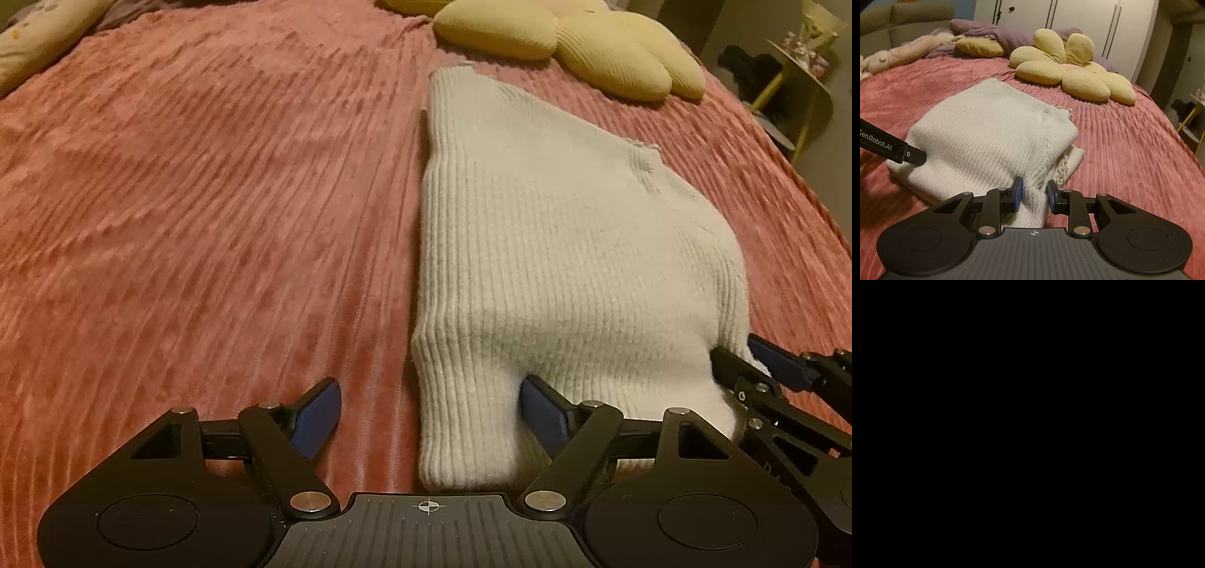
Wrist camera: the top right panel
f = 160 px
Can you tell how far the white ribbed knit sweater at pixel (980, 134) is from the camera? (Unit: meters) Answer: approximately 0.166 m
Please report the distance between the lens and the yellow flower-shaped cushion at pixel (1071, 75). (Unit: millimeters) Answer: approximately 449 mm
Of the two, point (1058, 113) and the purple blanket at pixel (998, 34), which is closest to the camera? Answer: point (1058, 113)
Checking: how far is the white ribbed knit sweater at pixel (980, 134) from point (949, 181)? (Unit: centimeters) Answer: approximately 6.5 cm
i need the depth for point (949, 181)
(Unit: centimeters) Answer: approximately 12.0 cm
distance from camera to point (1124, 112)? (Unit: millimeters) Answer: approximately 402 mm
